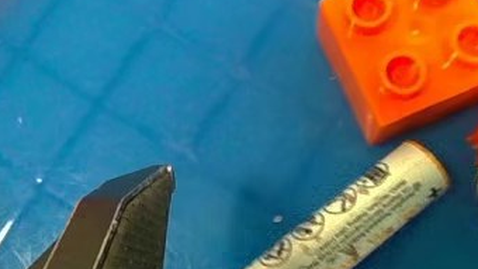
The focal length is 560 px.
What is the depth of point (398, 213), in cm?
11.6
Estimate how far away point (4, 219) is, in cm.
13.4
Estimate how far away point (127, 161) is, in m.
0.135
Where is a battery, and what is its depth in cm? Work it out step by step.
Location: (395, 189)
Opposite edges: (325, 204), (367, 255)
Size in pixels = sqrt((367 - 325)^2 + (255 - 204)^2) = 66 px
Physical size: about 1.4 cm
Depth = focal length * physical size / size in pixels = 560 * 1.4 / 66 = 11.9 cm
